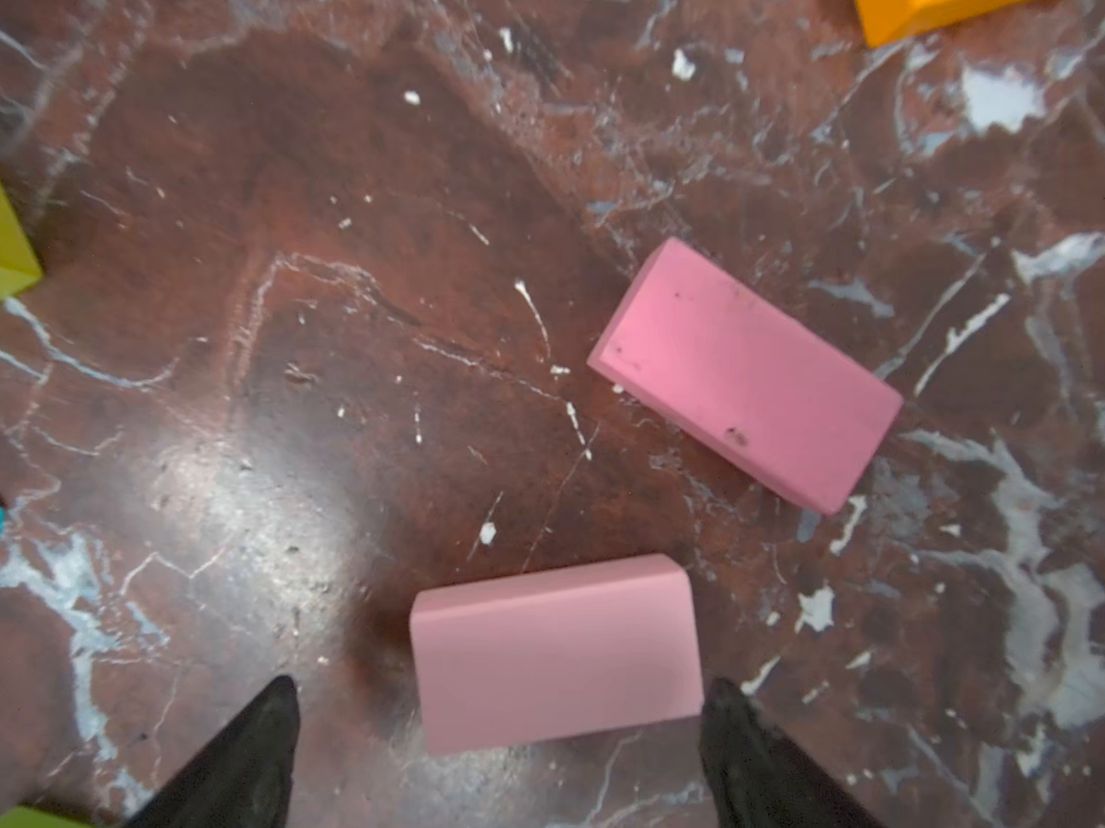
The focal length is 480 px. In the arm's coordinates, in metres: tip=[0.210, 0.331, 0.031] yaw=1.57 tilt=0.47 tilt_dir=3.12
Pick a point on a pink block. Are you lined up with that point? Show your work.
Pink block: at (557, 654)
Going straight down, the gripper lands at: (489, 680)
Offset right in the image: about 0.014 m
Offset up in the image: about 0.005 m
Image right, in the arm's axes = (cos(yaw), sin(yaw)) = (cos(1.57), sin(1.57)) = (0.001, 1.000)
Image up, in the arm's axes = (-sin(yaw), cos(yaw)) = (-1.000, 0.001)
Move = offset right * image right + offset up * image up = 0.014 * (0.001, 1.000) + 0.005 * (-1.000, 0.001) = (-0.005, 0.014) m
Goal = tip + move = (0.210, 0.331) + (-0.005, 0.014) = (0.205, 0.345) m
Length of the move = sqrt((-0.005)^2 + 0.014^2) = 0.015 m
Lined up (within 0.02 m)? 0.015 < 0.02, so yes
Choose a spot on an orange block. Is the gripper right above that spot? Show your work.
Orange block: at (907, 23)
Going straight down, the gripper lands at: (489, 680)
Offset right in the image: about 0.094 m
Offset up in the image: about 0.133 m
Image right, in the arm's axes = (cos(yaw), sin(yaw)) = (cos(1.57), sin(1.57)) = (0.001, 1.000)
Image up, in the arm's axes = (-sin(yaw), cos(yaw)) = (-1.000, 0.001)
Move = offset right * image right + offset up * image up = 0.094 * (0.001, 1.000) + 0.133 * (-1.000, 0.001) = (-0.133, 0.094) m
Goal = tip + move = (0.210, 0.331) + (-0.133, 0.094) = (0.077, 0.425) m
Length of the move = sqrt((-0.133)^2 + 0.094^2) = 0.163 m
Lined up (within 0.02 m)? 0.163 >= 0.02, so no
